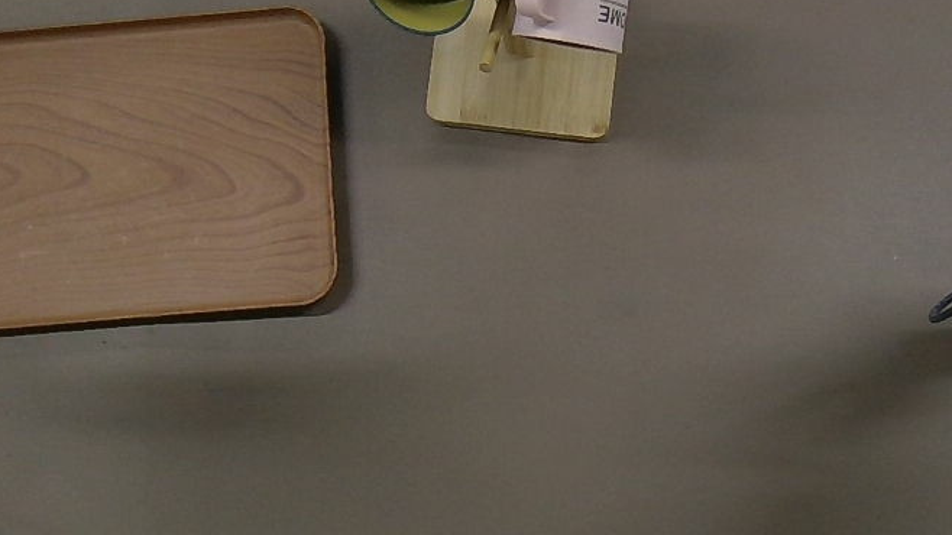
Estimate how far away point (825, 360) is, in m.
0.852
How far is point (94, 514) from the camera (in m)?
0.838
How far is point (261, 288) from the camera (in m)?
0.848
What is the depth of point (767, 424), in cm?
84.9
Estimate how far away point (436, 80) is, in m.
0.867
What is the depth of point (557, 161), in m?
0.871
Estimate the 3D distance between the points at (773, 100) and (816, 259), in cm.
14.8
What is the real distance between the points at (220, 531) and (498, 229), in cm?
34.9
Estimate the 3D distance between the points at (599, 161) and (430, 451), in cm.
29.4
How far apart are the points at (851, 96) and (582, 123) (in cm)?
24.1
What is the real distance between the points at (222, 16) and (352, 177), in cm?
18.3
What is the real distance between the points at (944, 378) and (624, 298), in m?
0.283
